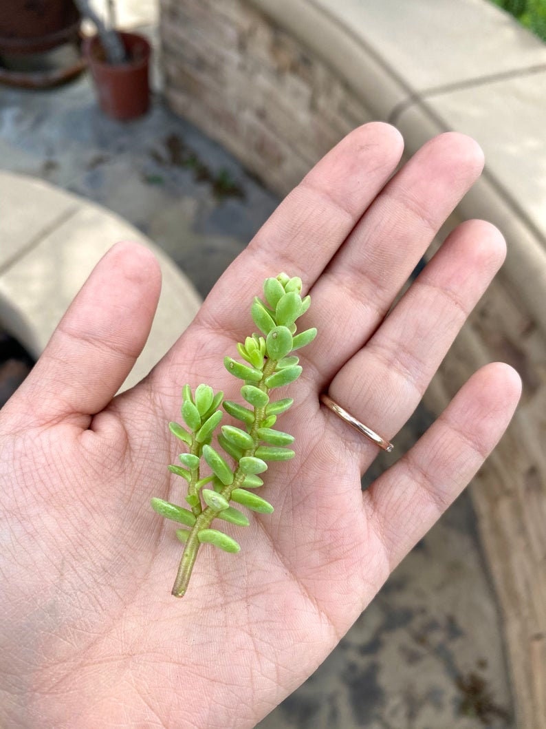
physical length of the sedum cutting (millimeters) = 81
real distance the sedum cutting at (241, 437) to the gold ring at (356, 423) (millimeters) = 40
max dimension of the gold ring at (356, 423) (millimeters) = 23
camera range to the gold ring at (356, 423) (millimeters) = 245
